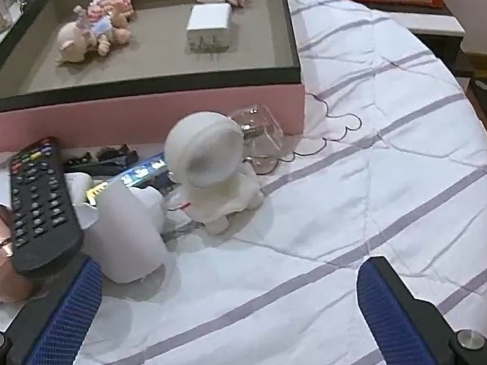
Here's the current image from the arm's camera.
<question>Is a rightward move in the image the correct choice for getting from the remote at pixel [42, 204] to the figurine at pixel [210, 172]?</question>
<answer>Yes</answer>
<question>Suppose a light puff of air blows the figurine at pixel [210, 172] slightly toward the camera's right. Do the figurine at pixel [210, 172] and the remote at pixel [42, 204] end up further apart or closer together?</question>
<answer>Further apart</answer>
